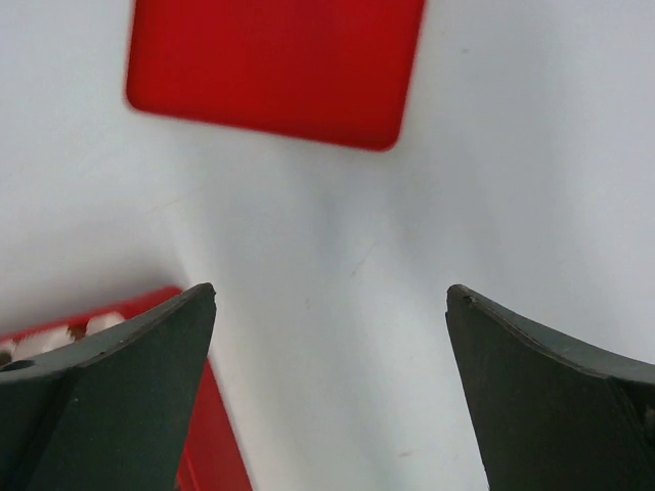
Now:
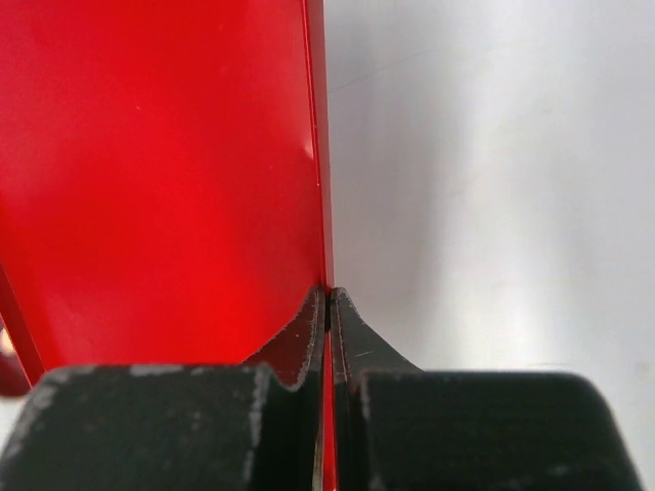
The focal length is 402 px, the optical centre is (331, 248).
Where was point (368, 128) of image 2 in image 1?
[252, 222]
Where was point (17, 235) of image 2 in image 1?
out of view
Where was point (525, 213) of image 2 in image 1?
[421, 286]
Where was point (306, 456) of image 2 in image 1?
on the gripper
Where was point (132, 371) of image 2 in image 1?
on the gripper
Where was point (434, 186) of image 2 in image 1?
[330, 272]
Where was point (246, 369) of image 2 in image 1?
on the gripper
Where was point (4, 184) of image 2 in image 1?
out of view
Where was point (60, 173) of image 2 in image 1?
out of view
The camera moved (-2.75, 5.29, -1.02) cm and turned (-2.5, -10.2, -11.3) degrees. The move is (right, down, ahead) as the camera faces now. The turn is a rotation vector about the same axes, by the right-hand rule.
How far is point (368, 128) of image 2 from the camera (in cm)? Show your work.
In image 1: (252, 222)
Lens distortion: small
Corrected for the turn = (252, 222) rotated by (2.5, 10.2, 11.3) degrees = (332, 197)
Disparity in y = 197 - 128 = 69 px
Pixels from centre = 197 - 248 = -51 px
Depth = (focal length · move down - pixels from centre · move ahead) / disparity = (402 · 5.29 - (-51) · (-1.02)) / 69 = (2126.58 - 52.02) / 69 = 2074.56 / 69 = 30.1 cm
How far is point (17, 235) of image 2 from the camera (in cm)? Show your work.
In image 1: out of view, so can't triangulate
Depth by eye ≈ 19.8 cm
